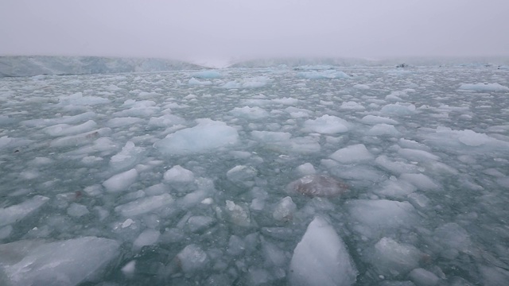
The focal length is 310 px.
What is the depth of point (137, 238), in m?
3.31
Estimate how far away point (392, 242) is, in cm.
322.5
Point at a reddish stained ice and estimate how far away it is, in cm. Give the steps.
Position in the image: (317, 186)
Endpoints: (286, 186), (347, 187)
Apparent size = √((347 - 286)² + (187 - 186)²) = 61 px
True size ≈ 81.9 cm
Depth = focal length × true size / apparent size = 310 × 81.9 / 61 = 416.2 cm
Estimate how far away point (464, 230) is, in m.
3.33
